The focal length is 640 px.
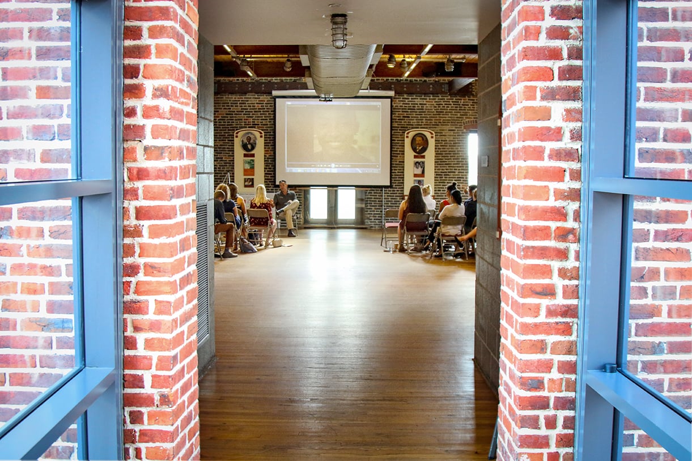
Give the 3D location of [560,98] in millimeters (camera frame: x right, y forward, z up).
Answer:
(820, 2445, 503)

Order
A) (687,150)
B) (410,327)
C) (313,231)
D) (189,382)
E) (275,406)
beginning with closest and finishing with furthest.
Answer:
(687,150) < (189,382) < (275,406) < (410,327) < (313,231)

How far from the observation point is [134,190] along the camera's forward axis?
247cm

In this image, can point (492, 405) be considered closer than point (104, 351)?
No

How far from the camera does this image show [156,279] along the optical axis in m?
2.49

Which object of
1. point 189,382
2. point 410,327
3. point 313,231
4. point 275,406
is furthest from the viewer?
point 313,231

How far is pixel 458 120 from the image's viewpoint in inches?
615

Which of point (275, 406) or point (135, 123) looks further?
point (275, 406)

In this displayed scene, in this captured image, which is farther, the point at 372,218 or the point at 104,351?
the point at 372,218

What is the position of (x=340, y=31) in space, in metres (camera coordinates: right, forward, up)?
(-0.04, 4.57, 1.42)

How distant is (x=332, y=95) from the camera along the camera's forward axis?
10.1m

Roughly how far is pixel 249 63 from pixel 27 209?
417 inches

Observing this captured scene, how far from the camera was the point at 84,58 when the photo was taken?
7.62 feet

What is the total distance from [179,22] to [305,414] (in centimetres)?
254

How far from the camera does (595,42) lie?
2.29 m

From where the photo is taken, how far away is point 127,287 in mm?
2500

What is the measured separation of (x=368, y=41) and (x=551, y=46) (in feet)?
10.5

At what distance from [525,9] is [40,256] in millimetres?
2002

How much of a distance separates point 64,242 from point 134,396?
0.66 meters

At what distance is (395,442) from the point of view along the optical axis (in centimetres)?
365

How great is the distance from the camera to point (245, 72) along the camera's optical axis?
13703 millimetres

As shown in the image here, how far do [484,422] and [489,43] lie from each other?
2697mm

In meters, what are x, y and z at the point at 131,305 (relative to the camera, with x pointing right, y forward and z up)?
(-0.84, 2.50, -0.29)
